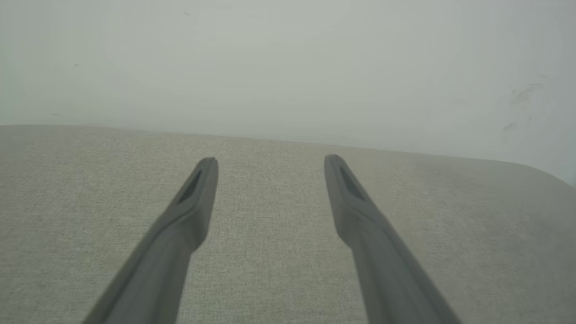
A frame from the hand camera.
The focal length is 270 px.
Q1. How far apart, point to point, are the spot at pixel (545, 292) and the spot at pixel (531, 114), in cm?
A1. 67.2 centimeters

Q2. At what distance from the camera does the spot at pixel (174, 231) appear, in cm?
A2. 7.3 centimeters

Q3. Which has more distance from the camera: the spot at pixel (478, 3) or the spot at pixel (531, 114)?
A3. the spot at pixel (531, 114)

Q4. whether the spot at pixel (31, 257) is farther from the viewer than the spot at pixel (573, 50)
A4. no

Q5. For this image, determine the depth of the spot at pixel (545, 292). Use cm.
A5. 27.1 centimeters

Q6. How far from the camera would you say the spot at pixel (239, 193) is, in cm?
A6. 31.4 centimeters

